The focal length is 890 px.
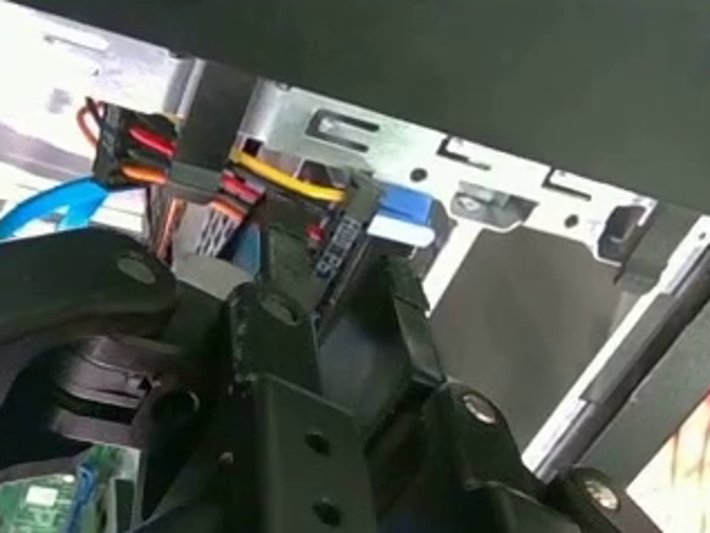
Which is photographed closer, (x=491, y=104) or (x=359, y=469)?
(x=359, y=469)

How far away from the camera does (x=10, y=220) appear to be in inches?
7.89

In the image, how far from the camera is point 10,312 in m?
0.09

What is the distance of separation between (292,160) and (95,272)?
6.3 centimetres

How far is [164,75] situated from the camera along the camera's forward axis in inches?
5.56

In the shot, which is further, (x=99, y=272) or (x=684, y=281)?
(x=684, y=281)

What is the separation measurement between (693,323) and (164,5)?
126mm

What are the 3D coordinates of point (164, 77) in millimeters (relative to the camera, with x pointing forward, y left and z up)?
(142, 31, 30)

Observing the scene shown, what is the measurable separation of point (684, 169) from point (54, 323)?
0.12 metres

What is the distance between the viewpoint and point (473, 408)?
0.13m

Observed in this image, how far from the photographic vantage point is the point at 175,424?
0.12 meters

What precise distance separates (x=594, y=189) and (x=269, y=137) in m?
0.06

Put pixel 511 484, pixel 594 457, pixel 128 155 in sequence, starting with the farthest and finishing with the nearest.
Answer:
1. pixel 594 457
2. pixel 128 155
3. pixel 511 484

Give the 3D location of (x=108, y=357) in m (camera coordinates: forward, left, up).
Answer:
(0.110, 0.031, -0.011)

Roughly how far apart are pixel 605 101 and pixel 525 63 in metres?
0.02

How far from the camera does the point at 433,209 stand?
182 mm

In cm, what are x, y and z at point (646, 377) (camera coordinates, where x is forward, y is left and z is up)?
(19.8, -6.3, -2.4)

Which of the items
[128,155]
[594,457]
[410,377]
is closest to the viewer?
[410,377]

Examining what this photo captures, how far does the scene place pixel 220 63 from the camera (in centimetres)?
13.7

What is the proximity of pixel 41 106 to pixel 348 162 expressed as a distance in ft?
0.64

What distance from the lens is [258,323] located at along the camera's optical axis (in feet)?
0.39

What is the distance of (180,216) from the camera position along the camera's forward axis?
0.26 m

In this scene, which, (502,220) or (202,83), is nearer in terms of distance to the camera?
(202,83)
